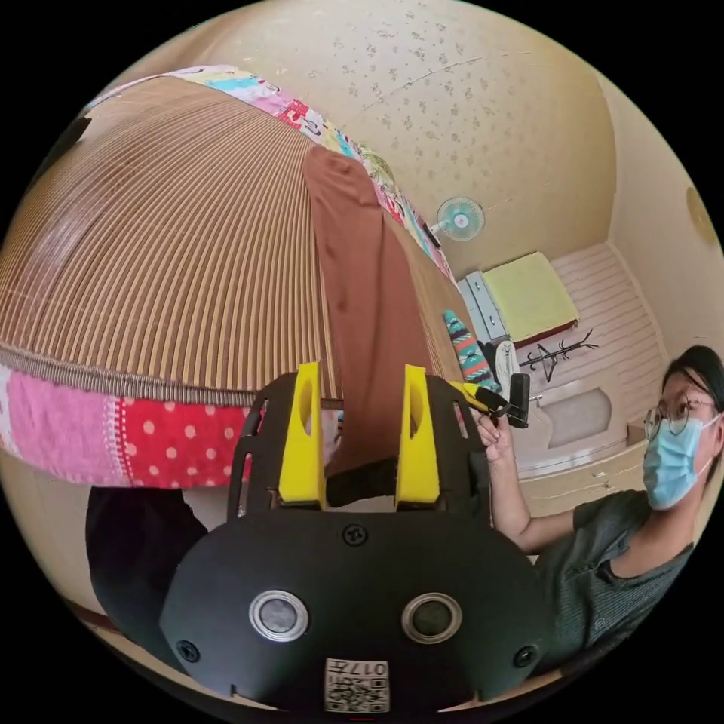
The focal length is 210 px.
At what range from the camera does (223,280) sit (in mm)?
158

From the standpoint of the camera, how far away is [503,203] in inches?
52.43

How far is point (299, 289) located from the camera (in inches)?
9.01

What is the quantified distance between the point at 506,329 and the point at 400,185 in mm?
1720

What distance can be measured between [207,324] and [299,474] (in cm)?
14.3

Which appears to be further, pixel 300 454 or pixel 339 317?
pixel 339 317

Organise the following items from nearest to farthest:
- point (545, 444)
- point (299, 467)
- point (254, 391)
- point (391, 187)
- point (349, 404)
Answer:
point (299, 467) → point (254, 391) → point (349, 404) → point (391, 187) → point (545, 444)

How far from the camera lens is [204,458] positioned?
0.395 ft

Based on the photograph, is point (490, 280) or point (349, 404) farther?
point (490, 280)

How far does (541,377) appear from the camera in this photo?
1.997m

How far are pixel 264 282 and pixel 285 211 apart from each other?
16.1 centimetres

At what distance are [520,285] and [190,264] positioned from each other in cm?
285.4

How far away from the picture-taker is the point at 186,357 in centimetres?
11.9

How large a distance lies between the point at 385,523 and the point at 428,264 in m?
1.134

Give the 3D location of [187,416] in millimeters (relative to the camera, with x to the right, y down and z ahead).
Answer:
(-120, 32, 112)

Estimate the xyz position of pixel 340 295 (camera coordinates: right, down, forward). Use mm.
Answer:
(-34, -104, 284)

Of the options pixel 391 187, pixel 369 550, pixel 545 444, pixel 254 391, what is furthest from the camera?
pixel 545 444

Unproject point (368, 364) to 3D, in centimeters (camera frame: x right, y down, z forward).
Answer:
(0.5, -0.7, 27.5)

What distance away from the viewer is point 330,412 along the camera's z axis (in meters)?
0.212

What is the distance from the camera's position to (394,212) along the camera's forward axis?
869 mm

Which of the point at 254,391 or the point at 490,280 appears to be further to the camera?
the point at 490,280

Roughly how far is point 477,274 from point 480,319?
0.573 meters

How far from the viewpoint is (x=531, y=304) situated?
6.228 ft
